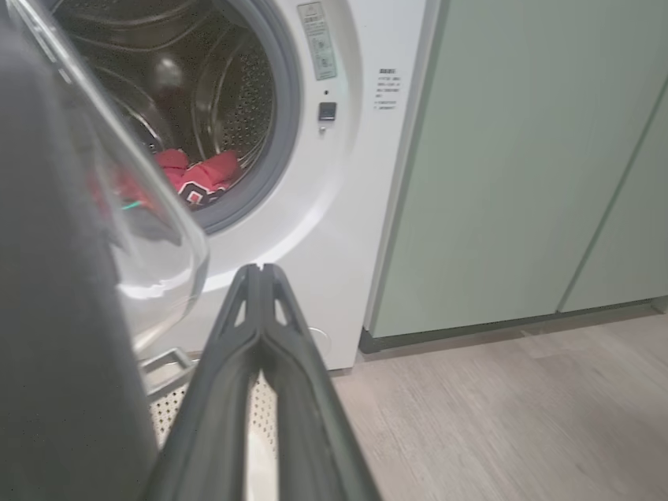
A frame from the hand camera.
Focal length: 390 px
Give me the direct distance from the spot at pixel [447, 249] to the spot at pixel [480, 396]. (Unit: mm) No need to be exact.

353

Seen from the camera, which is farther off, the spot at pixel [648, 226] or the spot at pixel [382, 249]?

spot at pixel [648, 226]

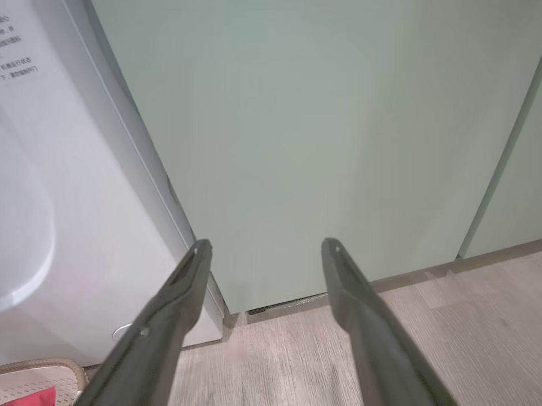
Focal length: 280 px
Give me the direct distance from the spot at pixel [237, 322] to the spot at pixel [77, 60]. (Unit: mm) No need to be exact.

514

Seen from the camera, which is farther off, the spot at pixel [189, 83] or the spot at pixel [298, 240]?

spot at pixel [298, 240]

